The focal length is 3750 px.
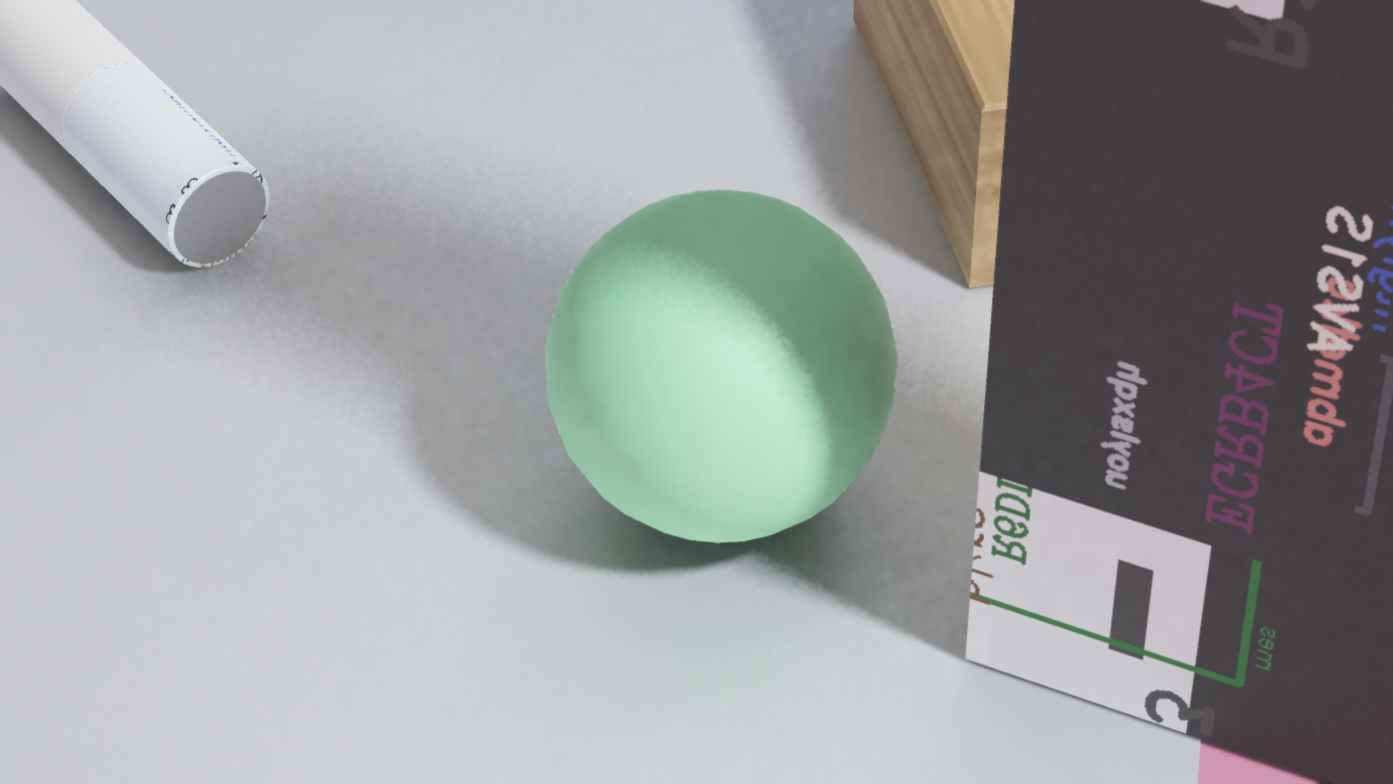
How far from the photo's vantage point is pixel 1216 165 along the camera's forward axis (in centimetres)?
51.0

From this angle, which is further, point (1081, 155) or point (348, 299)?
point (348, 299)

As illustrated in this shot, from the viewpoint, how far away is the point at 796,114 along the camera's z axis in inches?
27.51

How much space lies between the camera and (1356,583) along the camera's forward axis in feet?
1.796

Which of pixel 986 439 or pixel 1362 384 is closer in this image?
pixel 1362 384

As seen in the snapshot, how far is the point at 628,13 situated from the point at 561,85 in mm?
26

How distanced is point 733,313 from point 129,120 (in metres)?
0.142

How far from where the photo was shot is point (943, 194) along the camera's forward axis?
0.669 metres

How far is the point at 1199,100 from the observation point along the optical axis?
0.504m

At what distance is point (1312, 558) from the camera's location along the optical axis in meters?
0.548

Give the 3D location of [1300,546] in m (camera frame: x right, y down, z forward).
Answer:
(0.088, 0.023, 0.548)

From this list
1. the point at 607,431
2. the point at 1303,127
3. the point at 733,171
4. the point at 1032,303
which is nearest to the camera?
the point at 1303,127

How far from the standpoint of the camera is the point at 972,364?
0.648m

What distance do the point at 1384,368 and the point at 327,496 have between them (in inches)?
7.44

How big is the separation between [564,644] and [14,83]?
0.546 ft

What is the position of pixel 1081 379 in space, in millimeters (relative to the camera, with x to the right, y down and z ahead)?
(56, -2, 546)

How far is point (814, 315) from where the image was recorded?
0.582 meters
